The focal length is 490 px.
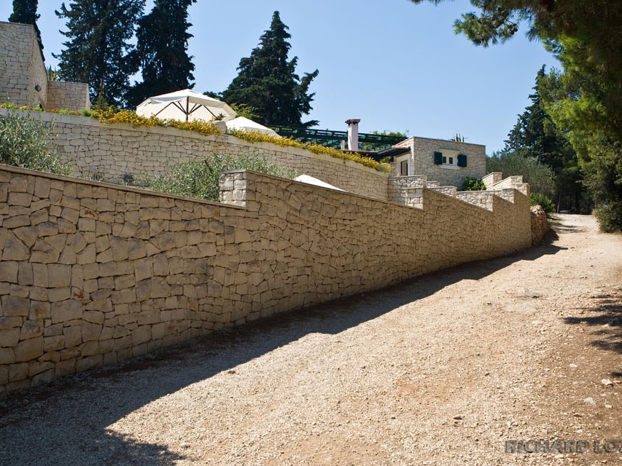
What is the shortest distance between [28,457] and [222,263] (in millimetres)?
3666

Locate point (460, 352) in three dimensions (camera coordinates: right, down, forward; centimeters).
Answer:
(172, 137, 561)

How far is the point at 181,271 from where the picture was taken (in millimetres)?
6321

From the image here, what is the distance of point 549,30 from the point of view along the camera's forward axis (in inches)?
252

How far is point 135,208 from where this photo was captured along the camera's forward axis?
5.78 metres

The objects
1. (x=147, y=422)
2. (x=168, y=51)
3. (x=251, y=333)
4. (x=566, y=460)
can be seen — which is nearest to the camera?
(x=566, y=460)

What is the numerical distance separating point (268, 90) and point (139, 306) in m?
31.6

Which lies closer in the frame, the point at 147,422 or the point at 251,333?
the point at 147,422

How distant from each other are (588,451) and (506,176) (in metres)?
30.9

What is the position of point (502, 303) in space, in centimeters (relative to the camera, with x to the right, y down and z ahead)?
(311, 114, 790)

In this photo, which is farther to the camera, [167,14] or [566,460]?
[167,14]

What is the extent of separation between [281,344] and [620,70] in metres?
5.15

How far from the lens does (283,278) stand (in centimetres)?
804

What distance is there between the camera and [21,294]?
4.60 metres

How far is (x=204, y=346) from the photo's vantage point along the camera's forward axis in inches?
249

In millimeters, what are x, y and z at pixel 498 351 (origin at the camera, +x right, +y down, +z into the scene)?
(2120, 1341, 5521)

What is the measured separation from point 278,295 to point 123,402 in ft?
12.0

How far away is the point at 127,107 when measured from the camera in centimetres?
3337

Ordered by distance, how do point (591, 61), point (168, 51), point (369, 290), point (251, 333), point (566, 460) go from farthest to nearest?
point (168, 51) > point (369, 290) > point (251, 333) > point (591, 61) > point (566, 460)

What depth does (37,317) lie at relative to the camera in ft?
15.5

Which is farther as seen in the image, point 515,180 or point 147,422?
point 515,180

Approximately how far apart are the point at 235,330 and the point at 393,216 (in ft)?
16.8

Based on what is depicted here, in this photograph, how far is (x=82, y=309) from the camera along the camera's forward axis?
516 centimetres
